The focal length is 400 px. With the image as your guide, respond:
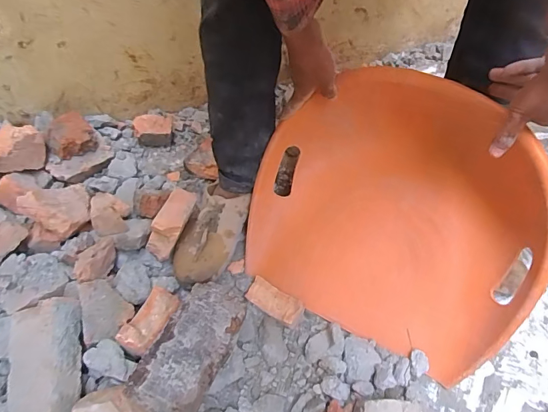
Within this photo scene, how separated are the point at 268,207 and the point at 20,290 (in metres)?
0.395

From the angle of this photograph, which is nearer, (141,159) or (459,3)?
(141,159)

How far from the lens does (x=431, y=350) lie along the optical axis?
1.915 feet

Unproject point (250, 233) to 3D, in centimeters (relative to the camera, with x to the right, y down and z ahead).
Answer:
(-3.7, 4.7, 68.6)

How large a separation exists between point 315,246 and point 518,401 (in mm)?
387

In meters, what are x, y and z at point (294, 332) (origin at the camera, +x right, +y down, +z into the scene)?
(0.033, 0.197, 0.621)

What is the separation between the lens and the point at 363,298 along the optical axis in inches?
25.11

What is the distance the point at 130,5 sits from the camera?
2.346 feet

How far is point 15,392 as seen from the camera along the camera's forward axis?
55.1 centimetres

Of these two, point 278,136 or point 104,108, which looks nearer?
point 278,136

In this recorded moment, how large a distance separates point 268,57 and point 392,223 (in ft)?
1.044

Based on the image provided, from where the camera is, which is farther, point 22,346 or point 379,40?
point 379,40

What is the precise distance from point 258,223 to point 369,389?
1.008 feet

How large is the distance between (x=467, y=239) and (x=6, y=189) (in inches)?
29.91

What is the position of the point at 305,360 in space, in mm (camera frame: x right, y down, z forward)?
(49, 231, 596)

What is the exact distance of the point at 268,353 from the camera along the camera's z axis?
59.4 centimetres

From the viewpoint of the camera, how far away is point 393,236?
642mm

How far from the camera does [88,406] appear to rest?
0.482 metres

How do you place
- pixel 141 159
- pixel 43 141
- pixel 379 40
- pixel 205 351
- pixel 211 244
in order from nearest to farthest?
pixel 205 351 < pixel 211 244 < pixel 43 141 < pixel 141 159 < pixel 379 40

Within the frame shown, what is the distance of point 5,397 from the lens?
1.894 feet

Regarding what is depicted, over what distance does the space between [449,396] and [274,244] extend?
35.4 cm

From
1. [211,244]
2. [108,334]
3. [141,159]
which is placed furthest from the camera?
[141,159]

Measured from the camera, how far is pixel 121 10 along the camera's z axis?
28.26 inches
